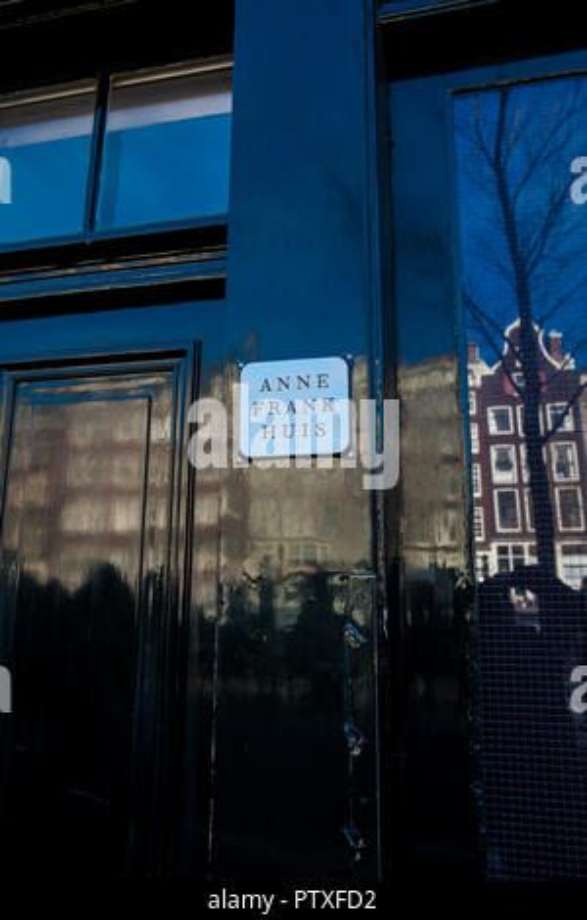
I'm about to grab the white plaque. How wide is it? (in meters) It measures about 0.22 m.
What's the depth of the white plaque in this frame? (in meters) Estimated at 1.52 m.
